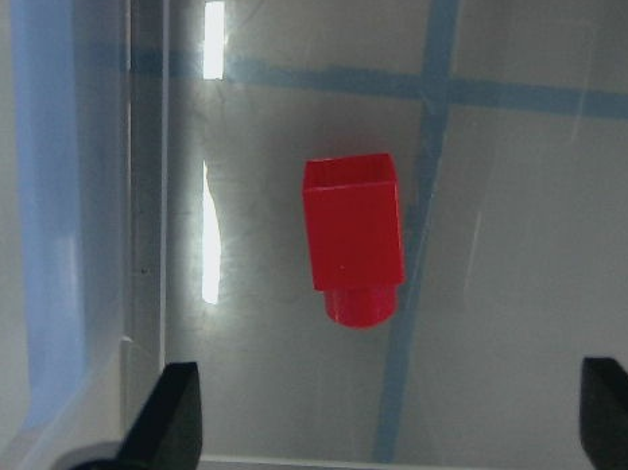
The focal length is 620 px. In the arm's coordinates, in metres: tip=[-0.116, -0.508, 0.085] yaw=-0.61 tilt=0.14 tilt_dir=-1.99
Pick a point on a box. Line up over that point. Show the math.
Box: pixel (356, 232)
Going straight down, the gripper lands at: (372, 289)
Offset right in the picture: about -0.005 m
Offset up in the picture: about 0.021 m
Picture right, in the arm's axes = (cos(yaw), sin(yaw)) = (cos(-0.61), sin(-0.61)) = (0.820, -0.573)
Picture up, in the arm's axes = (-sin(yaw), cos(yaw)) = (0.573, 0.820)
Move = offset right * picture right + offset up * picture up = -0.005 * (0.820, -0.573) + 0.021 * (0.573, 0.820) = (0.008, 0.020) m
Goal = tip + move = (-0.116, -0.508) + (0.008, 0.020) = (-0.108, -0.488) m
Distance to move = sqrt(0.008^2 + 0.020^2) = 0.022 m
Lined up before the move (within 0.02 m)? 0.022 >= 0.02, so no
